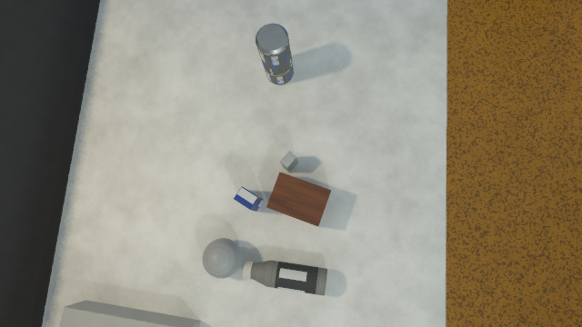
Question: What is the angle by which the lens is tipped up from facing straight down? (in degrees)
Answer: 11 degrees

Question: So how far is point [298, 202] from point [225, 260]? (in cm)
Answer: 15 centimeters

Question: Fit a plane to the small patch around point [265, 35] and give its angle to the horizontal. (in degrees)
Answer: 0 degrees

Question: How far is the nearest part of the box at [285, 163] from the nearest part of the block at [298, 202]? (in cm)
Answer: 1 centimeter

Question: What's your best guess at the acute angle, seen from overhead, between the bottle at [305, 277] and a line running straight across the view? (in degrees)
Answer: 8 degrees

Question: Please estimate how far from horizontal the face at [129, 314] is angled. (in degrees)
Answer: 88 degrees

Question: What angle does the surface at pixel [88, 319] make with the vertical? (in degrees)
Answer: 90 degrees

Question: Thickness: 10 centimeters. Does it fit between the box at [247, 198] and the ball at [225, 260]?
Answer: no

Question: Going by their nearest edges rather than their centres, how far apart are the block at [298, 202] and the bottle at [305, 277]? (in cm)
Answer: 7 centimeters

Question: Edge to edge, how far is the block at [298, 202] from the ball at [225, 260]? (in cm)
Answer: 8 centimeters

